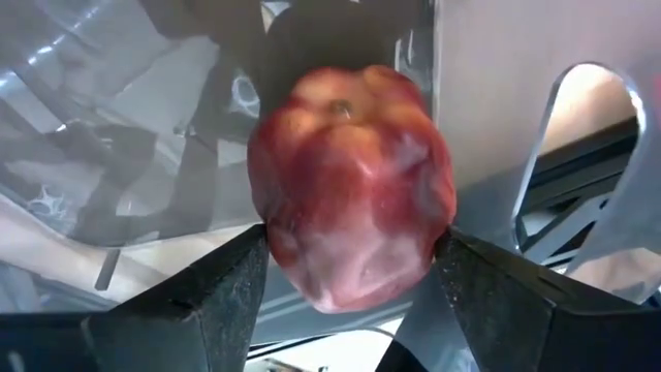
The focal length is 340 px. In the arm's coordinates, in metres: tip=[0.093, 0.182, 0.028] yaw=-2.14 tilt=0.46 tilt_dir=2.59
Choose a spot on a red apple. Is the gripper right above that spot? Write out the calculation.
Red apple: pixel (349, 169)
Where the gripper would land: (366, 244)
Gap right in the picture: about -0.007 m
Gap up in the picture: about 0.035 m
Picture right, in the arm's axes = (cos(yaw), sin(yaw)) = (cos(-2.14), sin(-2.14)) = (-0.539, -0.842)
Picture up, in the arm's axes = (-sin(yaw), cos(yaw)) = (0.842, -0.539)
Move = gap right * picture right + gap up * picture up = -0.007 * (-0.539, -0.842) + 0.035 * (0.842, -0.539) = (0.033, -0.013) m
Goal = tip + move = (0.093, 0.182) + (0.033, -0.013) = (0.126, 0.169) m
Distance to move = sqrt(0.033^2 + (-0.013)^2) = 0.035 m
Lined up (within 0.02 m)? 0.035 >= 0.02, so no
